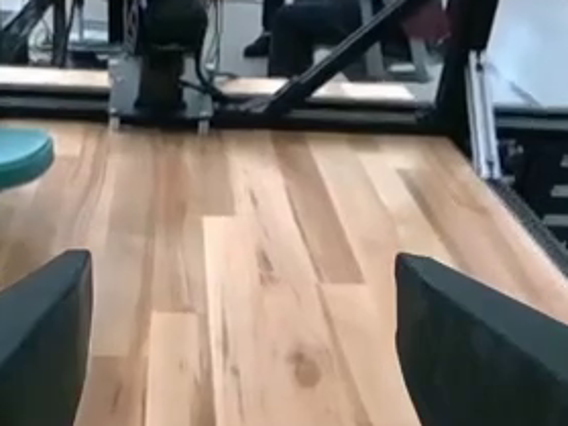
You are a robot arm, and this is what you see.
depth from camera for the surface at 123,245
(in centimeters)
57.1 cm.
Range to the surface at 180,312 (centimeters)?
50.7 cm.
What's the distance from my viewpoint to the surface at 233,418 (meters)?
Looks like 0.427 m.
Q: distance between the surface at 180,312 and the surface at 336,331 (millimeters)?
~120 mm
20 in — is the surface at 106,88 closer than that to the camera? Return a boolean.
False
